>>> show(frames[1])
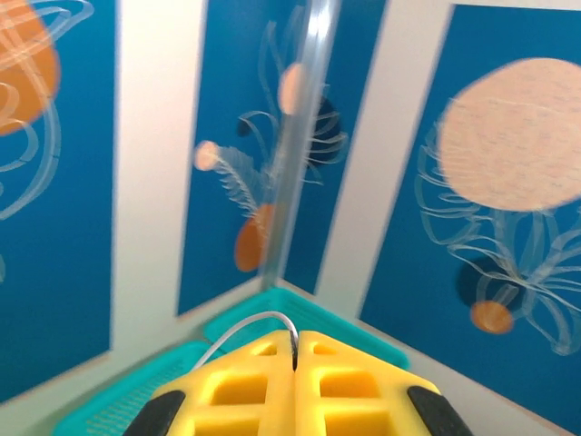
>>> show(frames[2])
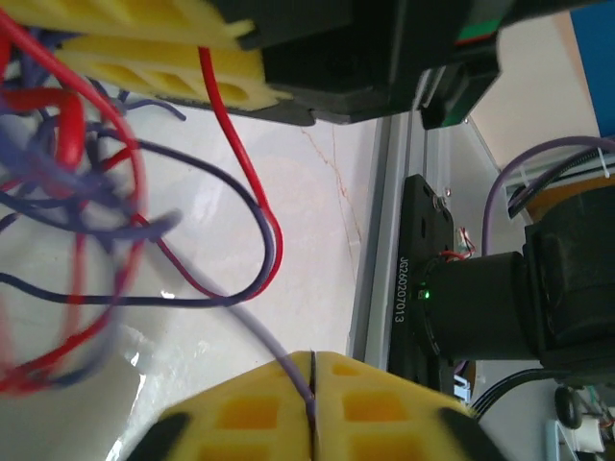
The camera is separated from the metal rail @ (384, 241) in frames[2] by 23.6 centimeters.
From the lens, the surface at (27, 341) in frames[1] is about 44.4 centimeters away.
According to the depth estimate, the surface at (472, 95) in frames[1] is 58.2 centimeters from the camera.
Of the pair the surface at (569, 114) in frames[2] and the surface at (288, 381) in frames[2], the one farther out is the surface at (569, 114) in frames[2].
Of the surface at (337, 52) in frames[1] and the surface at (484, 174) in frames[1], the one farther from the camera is the surface at (337, 52) in frames[1].
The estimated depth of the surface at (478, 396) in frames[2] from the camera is 30.2 centimeters.
